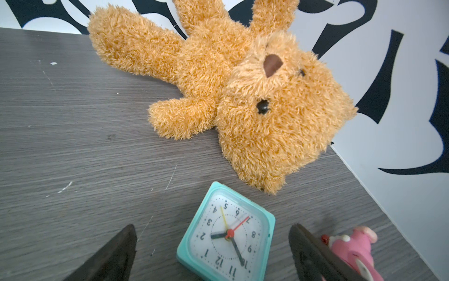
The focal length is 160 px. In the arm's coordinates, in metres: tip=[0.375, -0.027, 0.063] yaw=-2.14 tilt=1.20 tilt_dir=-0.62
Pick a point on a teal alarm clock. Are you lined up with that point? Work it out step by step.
Teal alarm clock: at (225, 234)
Spot straight below the gripper: (212, 241)
Offset right in the picture: about 0.009 m
Offset up in the picture: about 0.005 m
Picture right, in the arm's axes = (cos(yaw), sin(yaw)) = (cos(-2.14), sin(-2.14)) = (-0.539, -0.842)
Picture up, in the arm's axes = (-sin(yaw), cos(yaw)) = (0.842, -0.539)
Move = offset right * picture right + offset up * picture up = 0.009 * (-0.539, -0.842) + 0.005 * (0.842, -0.539) = (-0.001, -0.010) m
New position = tip + move = (0.375, -0.027) + (-0.001, -0.010) = (0.374, -0.037) m
Length of the move = sqrt((-0.001)^2 + (-0.010)^2) = 0.010 m
Lined up (within 0.02 m)? 0.010 < 0.02, so yes
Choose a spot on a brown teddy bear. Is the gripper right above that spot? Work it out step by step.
Brown teddy bear: at (242, 92)
Spot straight below the gripper: (212, 241)
Offset right in the picture: about 0.018 m
Offset up in the picture: about 0.097 m
Picture right, in the arm's axes = (cos(yaw), sin(yaw)) = (cos(-2.14), sin(-2.14)) = (-0.539, -0.842)
Picture up, in the arm's axes = (-sin(yaw), cos(yaw)) = (0.842, -0.539)
Move = offset right * picture right + offset up * picture up = 0.018 * (-0.539, -0.842) + 0.097 * (0.842, -0.539) = (0.072, -0.067) m
New position = tip + move = (0.375, -0.027) + (0.072, -0.067) = (0.447, -0.094) m
Length of the move = sqrt(0.072^2 + (-0.067)^2) = 0.098 m
Lined up (within 0.02 m)? 0.098 >= 0.02, so no
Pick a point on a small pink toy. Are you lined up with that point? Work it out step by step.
Small pink toy: at (352, 248)
Spot straight below the gripper: (212, 241)
Offset right in the picture: about 0.117 m
Offset up in the picture: about 0.000 m
Picture right, in the arm's axes = (cos(yaw), sin(yaw)) = (cos(-2.14), sin(-2.14)) = (-0.539, -0.842)
Picture up, in the arm's axes = (-sin(yaw), cos(yaw)) = (0.842, -0.539)
Move = offset right * picture right + offset up * picture up = 0.117 * (-0.539, -0.842) + 0.000 * (0.842, -0.539) = (-0.063, -0.099) m
New position = tip + move = (0.375, -0.027) + (-0.063, -0.099) = (0.312, -0.126) m
Length of the move = sqrt((-0.063)^2 + (-0.099)^2) = 0.117 m
Lined up (within 0.02 m)? 0.117 >= 0.02, so no
